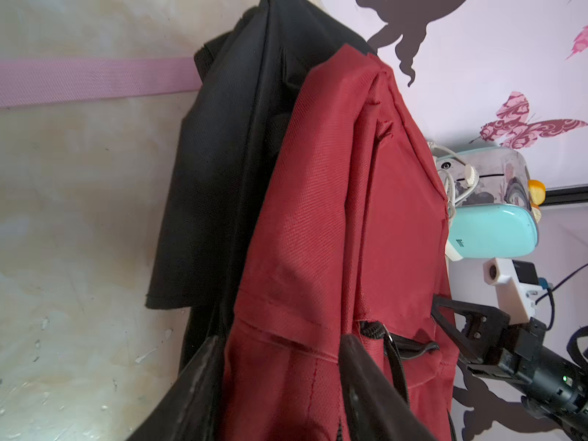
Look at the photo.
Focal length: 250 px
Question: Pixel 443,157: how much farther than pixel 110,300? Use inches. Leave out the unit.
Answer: 18.4

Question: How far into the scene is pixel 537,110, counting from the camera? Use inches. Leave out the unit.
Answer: 21.2

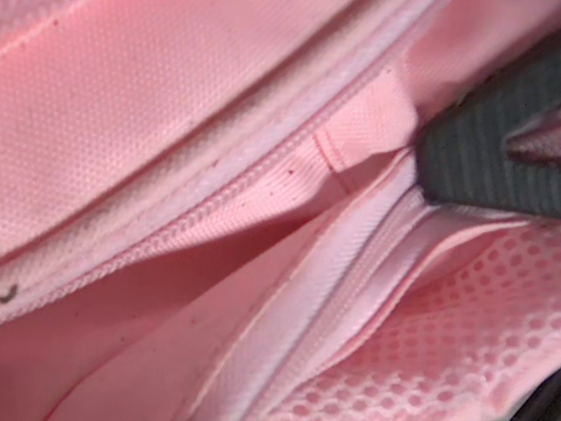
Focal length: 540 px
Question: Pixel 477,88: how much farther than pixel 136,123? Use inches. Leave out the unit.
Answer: 1.4

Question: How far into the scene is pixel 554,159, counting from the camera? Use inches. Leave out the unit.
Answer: 4.5

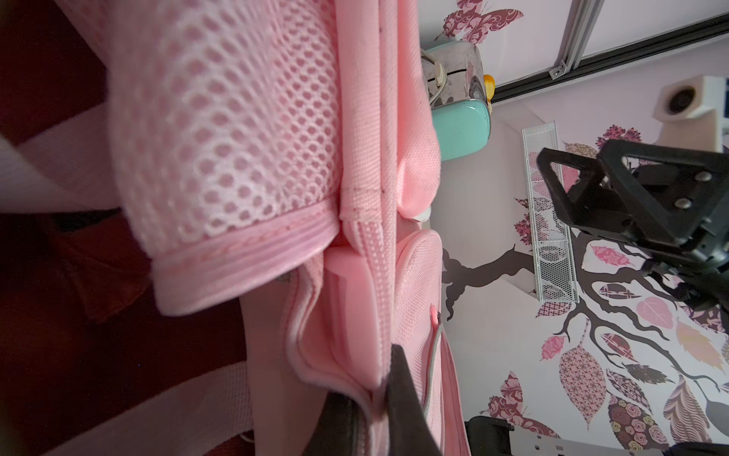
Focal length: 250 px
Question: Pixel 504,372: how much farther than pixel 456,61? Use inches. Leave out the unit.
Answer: 4.6

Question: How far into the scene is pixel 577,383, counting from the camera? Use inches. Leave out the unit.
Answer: 23.3

